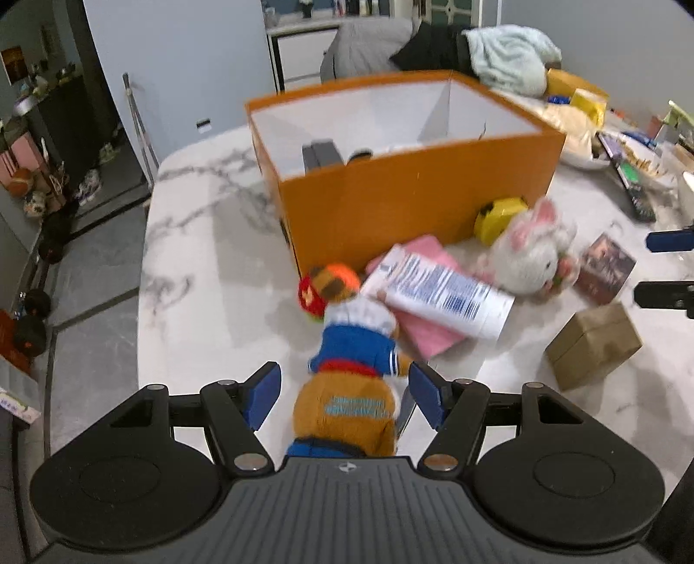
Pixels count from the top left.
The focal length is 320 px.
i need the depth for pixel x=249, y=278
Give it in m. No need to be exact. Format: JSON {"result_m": 0.31}
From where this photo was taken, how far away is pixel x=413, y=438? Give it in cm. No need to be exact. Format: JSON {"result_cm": 21}
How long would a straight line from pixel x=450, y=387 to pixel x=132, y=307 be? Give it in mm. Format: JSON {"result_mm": 1509}
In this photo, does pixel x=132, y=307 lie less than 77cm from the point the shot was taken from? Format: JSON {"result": false}
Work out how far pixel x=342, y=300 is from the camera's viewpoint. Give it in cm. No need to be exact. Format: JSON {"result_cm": 21}
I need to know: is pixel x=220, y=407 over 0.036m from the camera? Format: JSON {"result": true}
